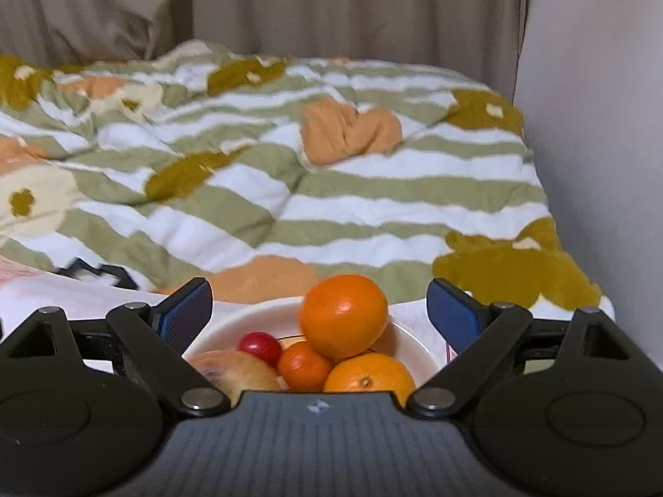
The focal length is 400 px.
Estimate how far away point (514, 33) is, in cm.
103.8
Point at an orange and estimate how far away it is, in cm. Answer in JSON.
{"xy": [344, 310], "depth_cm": 23.9}
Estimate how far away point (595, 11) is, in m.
0.630
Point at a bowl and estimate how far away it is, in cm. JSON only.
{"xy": [277, 317], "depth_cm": 28.1}
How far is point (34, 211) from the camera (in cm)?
66.9
